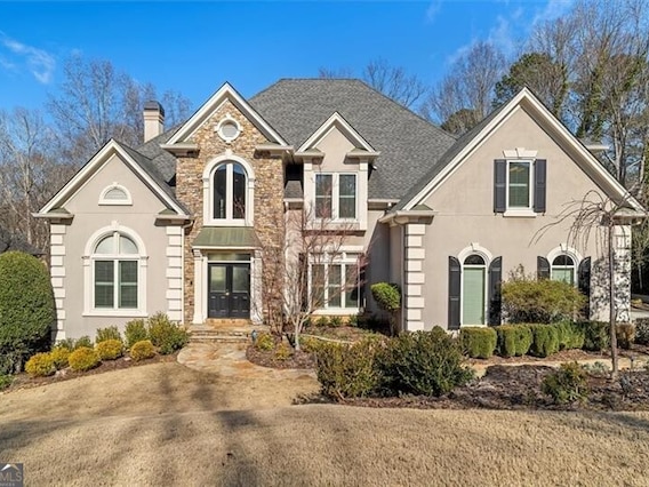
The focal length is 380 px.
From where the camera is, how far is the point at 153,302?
13.2 metres

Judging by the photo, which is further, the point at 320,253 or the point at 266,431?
the point at 320,253

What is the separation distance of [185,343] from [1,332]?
515 centimetres

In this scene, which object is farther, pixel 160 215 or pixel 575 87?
pixel 575 87

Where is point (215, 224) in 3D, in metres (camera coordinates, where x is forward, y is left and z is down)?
(14.41, 4.19, -0.73)

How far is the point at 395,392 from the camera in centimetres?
720

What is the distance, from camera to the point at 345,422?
533cm

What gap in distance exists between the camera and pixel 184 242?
1400cm

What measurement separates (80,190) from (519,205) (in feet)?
50.3

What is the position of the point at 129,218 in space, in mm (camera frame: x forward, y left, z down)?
(13296, 6924, -875)

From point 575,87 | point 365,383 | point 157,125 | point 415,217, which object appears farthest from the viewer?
point 575,87

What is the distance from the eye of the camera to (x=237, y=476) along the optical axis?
4077 mm

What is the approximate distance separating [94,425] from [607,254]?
49.6 feet

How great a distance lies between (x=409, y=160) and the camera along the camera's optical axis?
17.2m

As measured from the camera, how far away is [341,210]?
49.4ft

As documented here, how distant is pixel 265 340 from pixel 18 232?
87.3 ft

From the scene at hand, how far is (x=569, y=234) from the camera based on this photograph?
42.3 ft

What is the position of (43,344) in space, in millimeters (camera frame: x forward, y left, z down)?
(13056, 9829, 3540)

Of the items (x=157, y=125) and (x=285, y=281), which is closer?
(x=285, y=281)

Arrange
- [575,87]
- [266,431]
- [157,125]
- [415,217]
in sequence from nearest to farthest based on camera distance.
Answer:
[266,431] → [415,217] → [157,125] → [575,87]

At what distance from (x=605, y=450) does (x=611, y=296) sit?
5333 mm

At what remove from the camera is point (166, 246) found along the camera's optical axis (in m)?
13.3

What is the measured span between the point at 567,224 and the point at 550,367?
5627 mm
